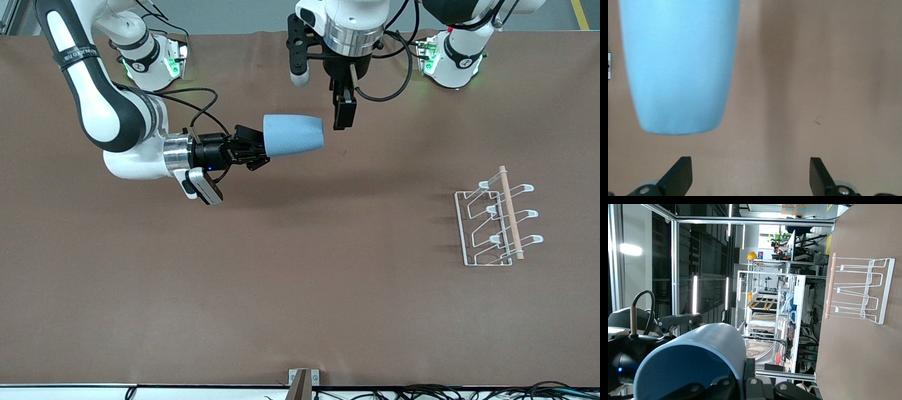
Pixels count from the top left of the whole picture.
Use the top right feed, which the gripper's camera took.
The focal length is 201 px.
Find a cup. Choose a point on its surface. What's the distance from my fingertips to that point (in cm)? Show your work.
Where the fingertips would meet: at (750, 169), depth ≈ 16.4 cm
Cup: at (680, 50), depth ≈ 17.5 cm
Forward = object depth - fingertip depth = 17.5 - 16.4 = 1.1 cm
Right of the fingertips ≈ -6.3 cm
Down from the fingertips ≈ -10.0 cm
Total distance = √(forward² + right² + down²) = √(1.1² + (-6.3)² + (-10.0)²) = 11.9 cm
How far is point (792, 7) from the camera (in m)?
0.56
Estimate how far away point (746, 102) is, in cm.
59.7
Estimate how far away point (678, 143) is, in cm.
62.1
